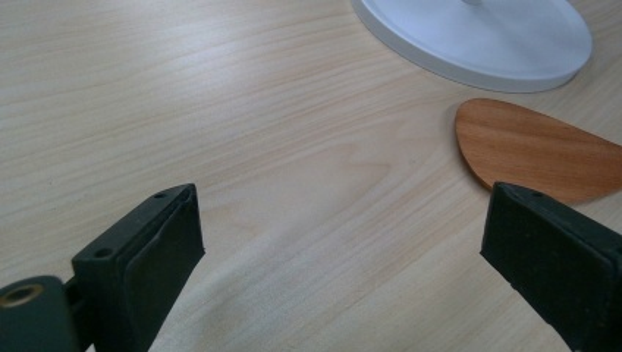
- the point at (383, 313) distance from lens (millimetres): 134
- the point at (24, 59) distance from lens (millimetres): 183
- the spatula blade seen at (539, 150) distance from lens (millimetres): 191
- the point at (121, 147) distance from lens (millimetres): 161
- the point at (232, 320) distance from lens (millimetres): 125
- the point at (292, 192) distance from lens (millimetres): 160
